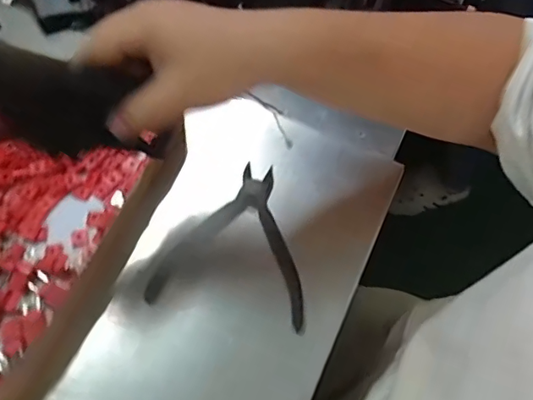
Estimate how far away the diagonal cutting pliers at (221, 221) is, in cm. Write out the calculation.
Edges: (270, 168), (146, 303)
Actual size across the view ≈ 15.6 cm
Size in pixels = √((270 - 146)² + (303 - 168)²) = 183 px
Focal length ≈ 510 px
Distance from the camera = focal length × actual size / size in pixels = 510 × 15.6 / 183 = 43.5 cm
